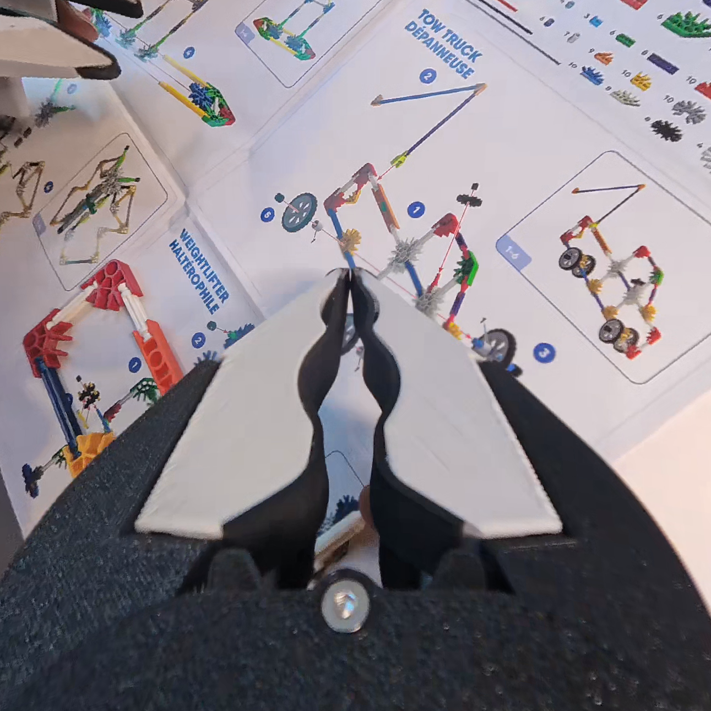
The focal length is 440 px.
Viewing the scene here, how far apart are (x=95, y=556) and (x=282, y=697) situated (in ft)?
0.106

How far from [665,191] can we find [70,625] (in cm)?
18.4

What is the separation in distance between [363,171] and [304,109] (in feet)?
0.149

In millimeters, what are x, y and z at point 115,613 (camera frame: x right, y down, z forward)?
(-29, 31, 57)

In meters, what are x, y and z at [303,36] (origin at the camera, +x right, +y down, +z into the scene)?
(-0.025, -0.151, 0.196)

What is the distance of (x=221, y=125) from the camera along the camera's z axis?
203mm

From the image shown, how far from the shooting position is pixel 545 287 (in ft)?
0.495

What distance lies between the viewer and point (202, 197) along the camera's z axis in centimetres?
19.9

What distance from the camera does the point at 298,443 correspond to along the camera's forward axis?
7.8cm

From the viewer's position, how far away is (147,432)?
8.0 centimetres

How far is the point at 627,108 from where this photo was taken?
15.0 centimetres

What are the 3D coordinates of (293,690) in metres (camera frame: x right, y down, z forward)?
(-0.006, 0.033, 0.048)

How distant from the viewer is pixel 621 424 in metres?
0.139

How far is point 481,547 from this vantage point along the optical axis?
6.5 centimetres

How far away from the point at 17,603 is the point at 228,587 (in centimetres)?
2.6

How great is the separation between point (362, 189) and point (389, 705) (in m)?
0.166

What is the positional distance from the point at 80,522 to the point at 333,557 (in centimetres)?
10.7

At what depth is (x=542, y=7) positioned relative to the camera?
0.164 meters
